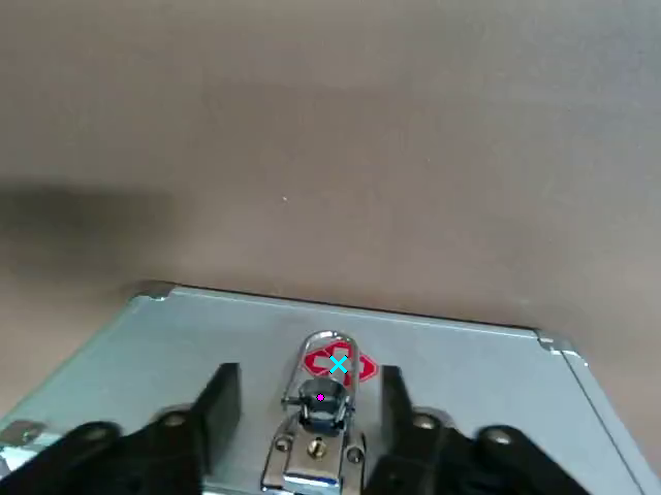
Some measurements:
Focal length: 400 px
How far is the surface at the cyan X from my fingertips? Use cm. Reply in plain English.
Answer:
I estimate 2.3 centimetres.
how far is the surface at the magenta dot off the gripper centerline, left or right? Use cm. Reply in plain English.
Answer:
0.5 centimetres to the right, roughly.
